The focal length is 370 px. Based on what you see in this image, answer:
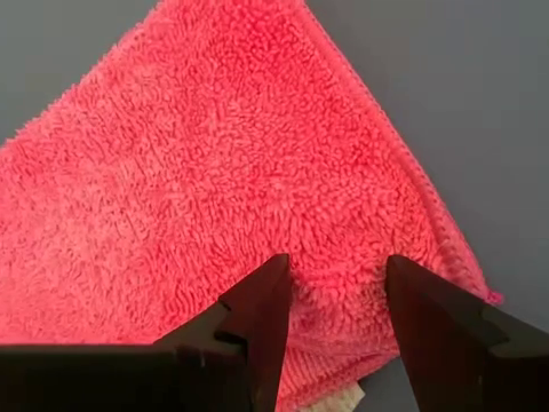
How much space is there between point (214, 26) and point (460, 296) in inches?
4.93

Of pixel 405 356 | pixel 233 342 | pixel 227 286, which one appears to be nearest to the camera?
pixel 233 342

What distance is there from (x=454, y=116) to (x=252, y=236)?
0.244ft

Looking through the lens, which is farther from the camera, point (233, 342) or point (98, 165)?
point (98, 165)

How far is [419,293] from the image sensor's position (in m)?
0.079

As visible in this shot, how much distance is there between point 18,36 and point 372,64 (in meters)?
0.170

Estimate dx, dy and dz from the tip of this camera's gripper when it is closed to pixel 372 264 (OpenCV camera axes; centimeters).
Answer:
(1.1, -0.2, 0.1)

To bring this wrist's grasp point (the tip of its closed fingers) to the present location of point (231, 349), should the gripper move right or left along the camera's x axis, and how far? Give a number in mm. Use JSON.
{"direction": "left", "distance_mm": 25}

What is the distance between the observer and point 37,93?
0.571 ft

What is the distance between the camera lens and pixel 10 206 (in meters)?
0.162

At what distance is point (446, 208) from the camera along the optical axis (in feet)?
0.350

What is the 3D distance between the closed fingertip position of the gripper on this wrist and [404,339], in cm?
2.7

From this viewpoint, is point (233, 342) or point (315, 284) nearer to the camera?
point (233, 342)

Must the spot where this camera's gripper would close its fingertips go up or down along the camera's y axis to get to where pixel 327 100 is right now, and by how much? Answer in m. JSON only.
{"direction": "up", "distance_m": 0.054}

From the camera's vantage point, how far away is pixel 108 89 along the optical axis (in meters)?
0.154

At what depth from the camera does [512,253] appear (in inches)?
3.87

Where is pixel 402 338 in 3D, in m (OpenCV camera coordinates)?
(0.032, 0.033, 0.090)

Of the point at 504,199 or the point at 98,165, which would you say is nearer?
the point at 504,199

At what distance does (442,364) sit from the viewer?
0.069m

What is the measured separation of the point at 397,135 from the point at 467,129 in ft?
0.068

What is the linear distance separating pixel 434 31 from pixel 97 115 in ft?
0.424

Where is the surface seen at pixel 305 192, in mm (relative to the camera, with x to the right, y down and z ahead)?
(10, -4, 120)

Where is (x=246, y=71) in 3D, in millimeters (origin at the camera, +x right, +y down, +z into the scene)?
(-10, -49, 136)

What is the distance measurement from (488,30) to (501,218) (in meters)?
0.059

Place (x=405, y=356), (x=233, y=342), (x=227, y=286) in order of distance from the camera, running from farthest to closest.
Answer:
(x=227, y=286)
(x=405, y=356)
(x=233, y=342)

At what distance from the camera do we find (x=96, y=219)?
0.486 feet

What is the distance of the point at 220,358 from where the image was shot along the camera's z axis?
0.050 meters
